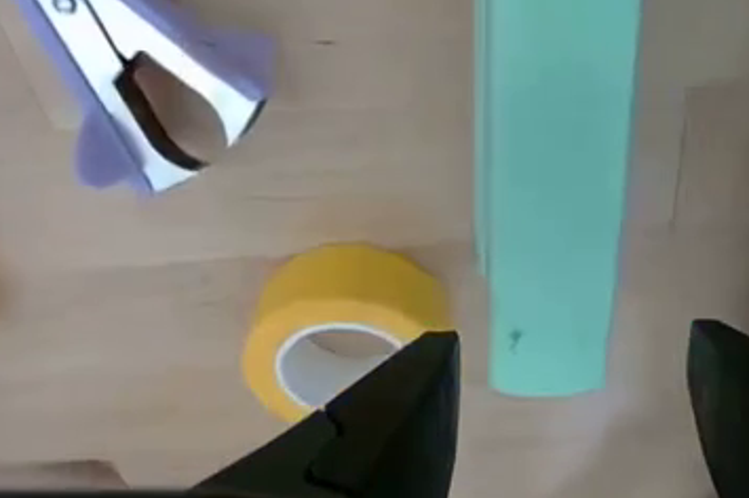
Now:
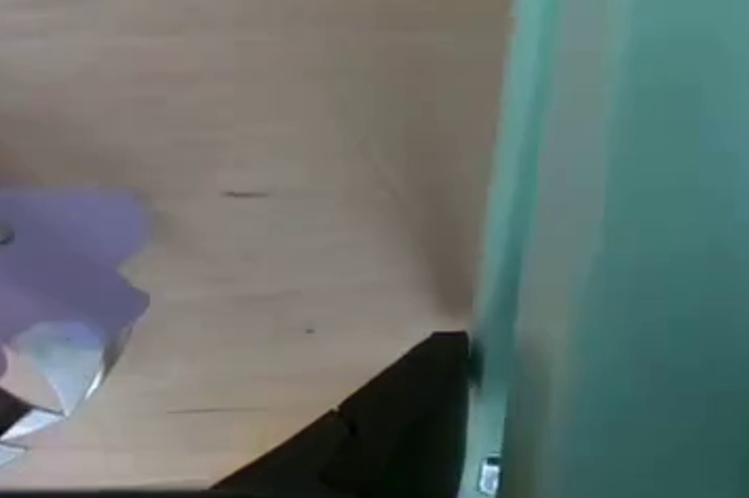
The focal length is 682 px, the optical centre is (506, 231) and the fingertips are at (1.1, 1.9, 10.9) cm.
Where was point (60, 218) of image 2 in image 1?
[234, 41]
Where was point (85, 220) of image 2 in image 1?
[246, 45]
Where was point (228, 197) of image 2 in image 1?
[320, 43]
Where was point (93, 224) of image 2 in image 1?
[251, 48]
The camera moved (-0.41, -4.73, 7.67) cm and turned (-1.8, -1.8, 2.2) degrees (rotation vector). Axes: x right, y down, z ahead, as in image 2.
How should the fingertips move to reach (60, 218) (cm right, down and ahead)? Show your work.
Same point in image 1: (234, 41)
Lens distortion: small
Corrected for the turn = (234, 41) rotated by (1.8, 1.8, -2.2) degrees = (249, 30)
Disparity in x = 249 - 60 = 189 px
Pixels from centre = 249 - 506 = -257 px
Depth = (focal length * move right - pixels from centre * move ahead) / disparity = (682 * (-0.41) - (-257) * 7.67) / 189 = (-279.62 - (-1971.19)) / 189 = 1691.57 / 189 = 9.0 cm
Right of the camera = (x - centre x) * depth / focal length = (60 - 506) * 9.0 / 682 = -5.9 cm
Down from the camera = (y - centre y) * depth / focal length = (218 - 231) * 9.0 / 682 = -0.2 cm
From the fingertips = (right, down, depth) - fingertips = (-5.9, -0.2, 9.0) - (1.1, 1.9, 10.9) = (-7.0, -2.1, -1.9) cm
Would the fingertips close on that exact spot? no
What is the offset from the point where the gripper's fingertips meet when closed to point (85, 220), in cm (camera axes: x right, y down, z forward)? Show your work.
Same point in image 1: (246, 45)
Lens distortion: small
Corrected for the turn = (246, 45) rotated by (1.8, 1.8, -2.2) degrees = (261, 34)
Disparity in y = 34 - 220 = -186 px
Pixels from centre = 34 - 231 = -197 px
Depth = (focal length * move down - pixels from centre * move ahead) / disparity = (682 * (-4.73) - (-197) * 7.67) / (-186) = (-3225.86 - (-1510.99)) / (-186) = -1714.87 / (-186) = 9.2 cm
Right of the camera = (x - centre x) * depth / focal length = (85 - 506) * 9.2 / 682 = -5.7 cm
Down from the camera = (y - centre y) * depth / focal length = (220 - 231) * 9.2 / 682 = -0.1 cm
From the fingertips = (right, down, depth) - fingertips = (-5.7, -0.1, 9.2) - (1.1, 1.9, 10.9) = (-6.8, -2.0, -1.7) cm
Would the fingertips close on that exact spot? no
